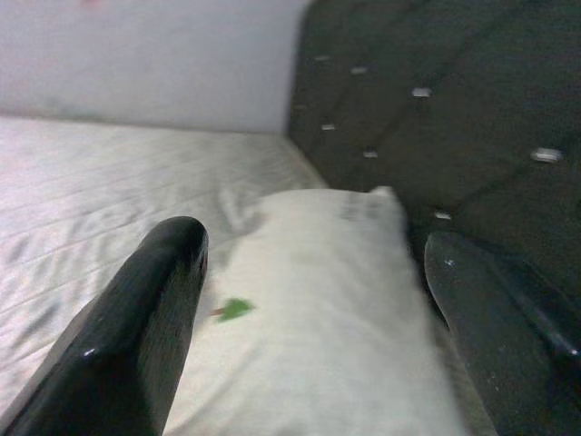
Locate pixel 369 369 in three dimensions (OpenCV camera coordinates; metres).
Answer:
(0.078, 0.159, 0.381)

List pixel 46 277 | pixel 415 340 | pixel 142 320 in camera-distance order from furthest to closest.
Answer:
pixel 46 277
pixel 415 340
pixel 142 320

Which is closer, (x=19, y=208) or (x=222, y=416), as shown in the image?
(x=222, y=416)

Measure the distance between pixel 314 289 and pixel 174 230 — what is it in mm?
382

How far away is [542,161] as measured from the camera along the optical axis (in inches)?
19.35

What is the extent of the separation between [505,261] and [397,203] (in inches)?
27.84

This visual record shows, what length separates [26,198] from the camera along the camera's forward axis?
830 mm

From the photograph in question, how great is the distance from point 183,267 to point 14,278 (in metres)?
0.698

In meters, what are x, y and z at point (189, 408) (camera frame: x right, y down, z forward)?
(-0.106, 0.194, 0.370)

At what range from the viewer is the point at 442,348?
17.12 inches

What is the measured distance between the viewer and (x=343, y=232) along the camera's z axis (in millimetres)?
577

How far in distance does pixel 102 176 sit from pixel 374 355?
873 mm

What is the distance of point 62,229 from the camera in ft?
2.466

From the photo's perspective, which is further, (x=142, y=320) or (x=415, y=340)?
(x=415, y=340)

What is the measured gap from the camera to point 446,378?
387mm

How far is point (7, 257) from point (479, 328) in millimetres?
799

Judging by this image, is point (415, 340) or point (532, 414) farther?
point (415, 340)

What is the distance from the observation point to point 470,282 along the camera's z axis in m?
0.081

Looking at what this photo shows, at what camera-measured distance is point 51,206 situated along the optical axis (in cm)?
81.9

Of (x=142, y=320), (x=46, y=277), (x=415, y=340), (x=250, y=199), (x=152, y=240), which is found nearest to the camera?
(x=142, y=320)

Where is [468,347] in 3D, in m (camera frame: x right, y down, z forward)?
(0.039, 0.029, 0.082)

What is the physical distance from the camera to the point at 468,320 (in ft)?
0.267

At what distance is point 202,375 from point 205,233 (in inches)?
13.23
